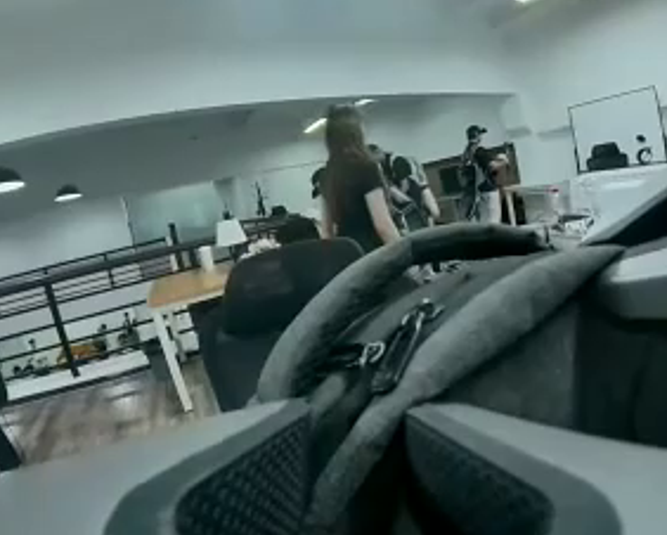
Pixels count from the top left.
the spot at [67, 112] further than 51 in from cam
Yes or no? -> yes
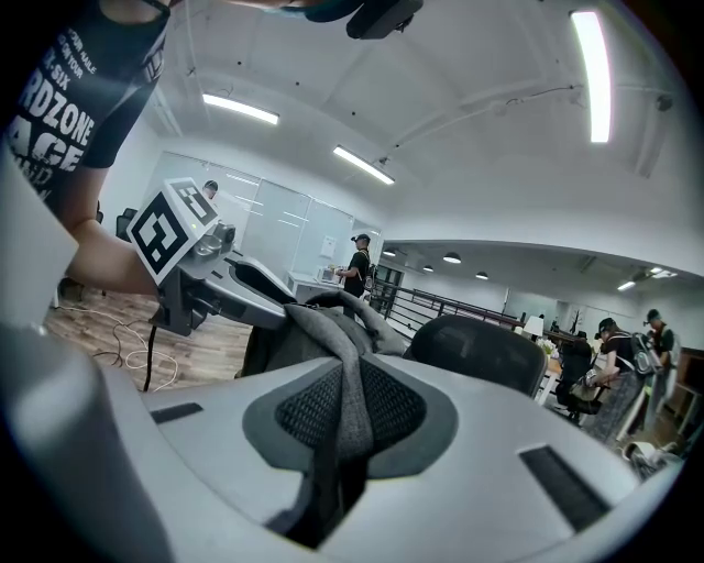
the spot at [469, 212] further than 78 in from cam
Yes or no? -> yes
